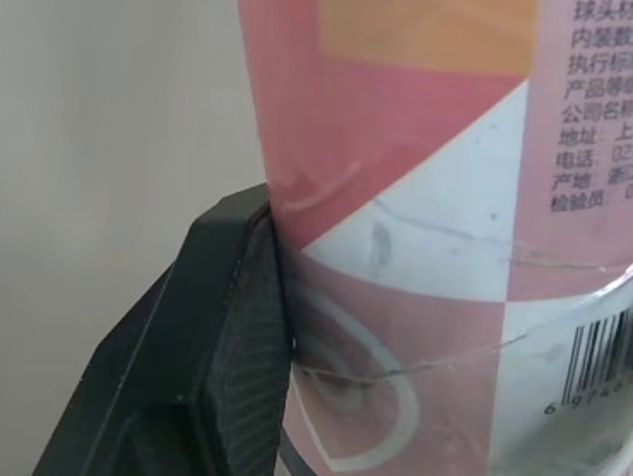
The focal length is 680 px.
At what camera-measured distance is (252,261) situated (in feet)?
0.242

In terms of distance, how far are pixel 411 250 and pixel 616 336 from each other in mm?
25

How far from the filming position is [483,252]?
6.2 centimetres

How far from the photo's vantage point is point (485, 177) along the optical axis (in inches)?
2.32

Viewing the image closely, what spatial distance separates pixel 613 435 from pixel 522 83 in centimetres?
4.8

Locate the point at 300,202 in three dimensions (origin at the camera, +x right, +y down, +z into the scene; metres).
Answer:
(-0.002, -0.004, 0.071)

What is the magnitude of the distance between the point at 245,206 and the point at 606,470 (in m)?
0.055

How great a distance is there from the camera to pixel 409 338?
0.070 m

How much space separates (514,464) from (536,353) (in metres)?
0.017

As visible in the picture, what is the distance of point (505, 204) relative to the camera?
6.0cm

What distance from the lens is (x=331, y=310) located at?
0.075m

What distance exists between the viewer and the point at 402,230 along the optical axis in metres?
0.064

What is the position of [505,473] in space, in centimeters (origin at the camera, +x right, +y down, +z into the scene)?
(2.2, 2.7, 7.7)

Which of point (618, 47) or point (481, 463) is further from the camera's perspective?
point (481, 463)

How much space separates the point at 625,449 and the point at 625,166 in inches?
1.69

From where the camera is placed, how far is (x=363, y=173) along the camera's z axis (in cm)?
6.3

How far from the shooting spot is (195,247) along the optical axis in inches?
2.97

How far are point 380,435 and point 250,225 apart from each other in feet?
0.094

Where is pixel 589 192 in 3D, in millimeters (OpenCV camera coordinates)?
(25, -4, 59)
